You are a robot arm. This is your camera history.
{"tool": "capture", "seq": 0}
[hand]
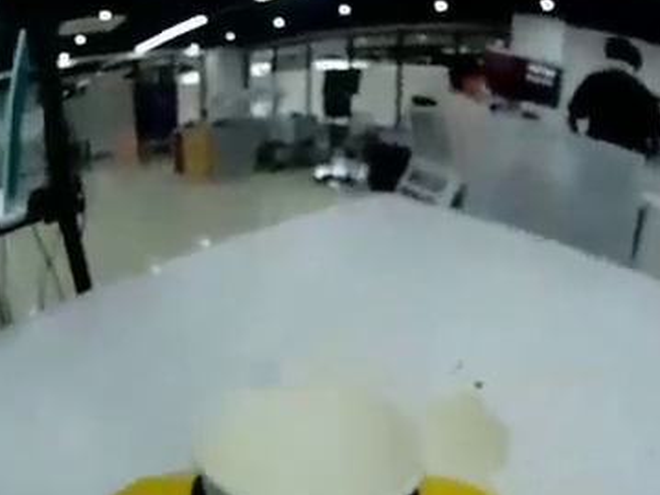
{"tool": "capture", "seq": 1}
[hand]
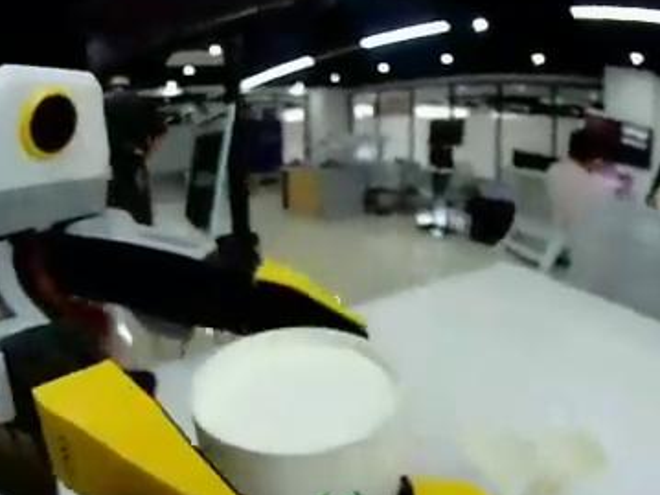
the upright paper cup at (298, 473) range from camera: 0.07 metres
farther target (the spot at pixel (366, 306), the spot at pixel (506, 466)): the spot at pixel (366, 306)
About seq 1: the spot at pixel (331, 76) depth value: 5.96 metres
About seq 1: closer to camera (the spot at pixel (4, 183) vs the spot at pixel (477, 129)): the spot at pixel (4, 183)
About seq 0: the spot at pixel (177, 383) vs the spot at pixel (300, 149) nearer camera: the spot at pixel (177, 383)
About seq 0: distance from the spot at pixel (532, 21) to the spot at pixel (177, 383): 5.38 metres
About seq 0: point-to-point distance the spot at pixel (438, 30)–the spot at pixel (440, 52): 0.35 metres
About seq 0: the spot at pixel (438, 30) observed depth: 4.94 metres
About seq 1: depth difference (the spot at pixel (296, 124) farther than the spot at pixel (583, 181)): 4.05 metres
